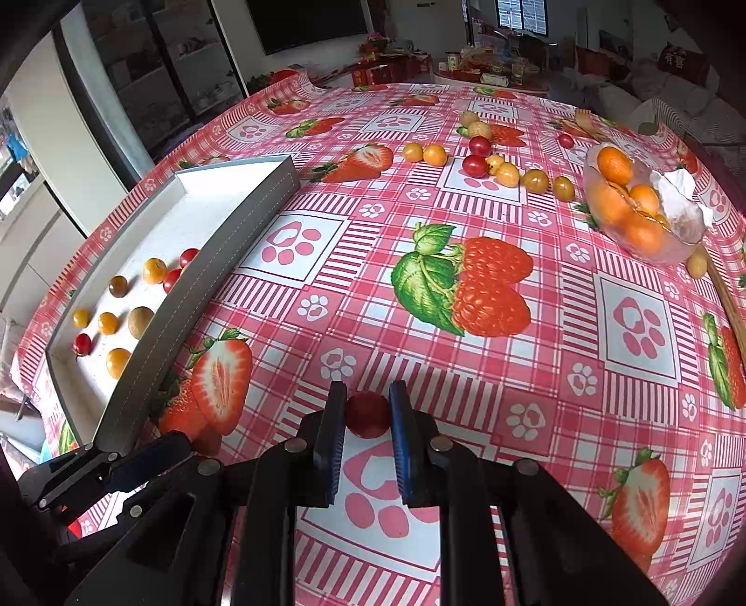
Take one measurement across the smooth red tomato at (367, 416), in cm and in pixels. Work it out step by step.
True size ≈ 2.1 cm
Opposite edges: (366, 390), (369, 439)
Apparent size = √((369 - 366)² + (439 - 390)²) = 49 px
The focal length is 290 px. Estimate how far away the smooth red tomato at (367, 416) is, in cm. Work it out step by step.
Depth = focal length × true size / apparent size = 290 × 2.1 / 49 = 12.4 cm
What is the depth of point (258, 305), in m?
0.176
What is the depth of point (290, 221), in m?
0.217
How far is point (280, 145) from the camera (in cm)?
33.1
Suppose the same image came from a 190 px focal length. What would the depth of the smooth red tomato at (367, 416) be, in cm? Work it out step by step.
Depth = focal length × true size / apparent size = 190 × 2.1 / 49 = 8.1 cm
